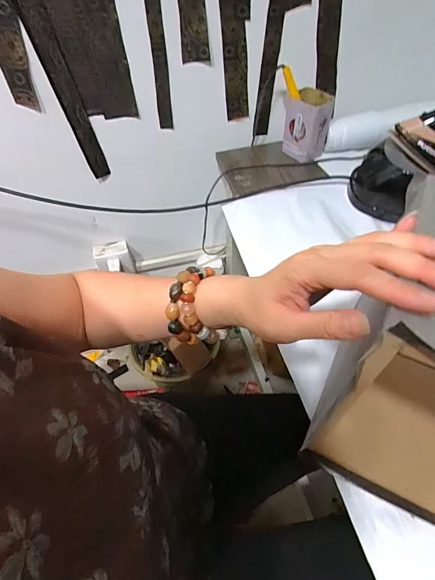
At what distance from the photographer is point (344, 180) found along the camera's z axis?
2.165ft

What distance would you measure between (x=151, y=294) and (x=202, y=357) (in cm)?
81.0

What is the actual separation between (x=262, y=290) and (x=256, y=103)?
0.580m

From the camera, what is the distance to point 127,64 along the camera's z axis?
0.612 meters

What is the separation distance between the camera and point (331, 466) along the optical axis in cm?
39.0

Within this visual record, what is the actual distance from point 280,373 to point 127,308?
3.054 feet

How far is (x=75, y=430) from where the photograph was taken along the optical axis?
0.762 feet

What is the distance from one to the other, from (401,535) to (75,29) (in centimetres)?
82.6

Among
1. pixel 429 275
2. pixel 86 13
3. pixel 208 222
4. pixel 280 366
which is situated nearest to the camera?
pixel 429 275

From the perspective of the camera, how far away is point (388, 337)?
0.634 ft

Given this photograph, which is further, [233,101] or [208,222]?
[208,222]

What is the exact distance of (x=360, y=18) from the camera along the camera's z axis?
0.624 metres

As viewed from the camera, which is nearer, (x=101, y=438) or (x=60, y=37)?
(x=101, y=438)

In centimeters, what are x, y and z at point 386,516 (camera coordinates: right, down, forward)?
(17.4, 23.3, 36.3)

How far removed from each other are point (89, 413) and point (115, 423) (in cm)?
2.3

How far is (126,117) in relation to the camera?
68.1 centimetres

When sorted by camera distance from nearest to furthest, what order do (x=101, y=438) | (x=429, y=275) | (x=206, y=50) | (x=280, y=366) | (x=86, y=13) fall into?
1. (x=429, y=275)
2. (x=101, y=438)
3. (x=86, y=13)
4. (x=206, y=50)
5. (x=280, y=366)

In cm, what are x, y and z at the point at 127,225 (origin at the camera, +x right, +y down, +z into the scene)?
(-22.1, -15.8, 86.6)

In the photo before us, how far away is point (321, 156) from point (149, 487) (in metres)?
0.677

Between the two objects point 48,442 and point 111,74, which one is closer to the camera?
point 48,442

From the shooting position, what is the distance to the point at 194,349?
112.9cm

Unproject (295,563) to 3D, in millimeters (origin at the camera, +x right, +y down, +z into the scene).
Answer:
(96, 337, 435)

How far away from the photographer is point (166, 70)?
2.094 ft
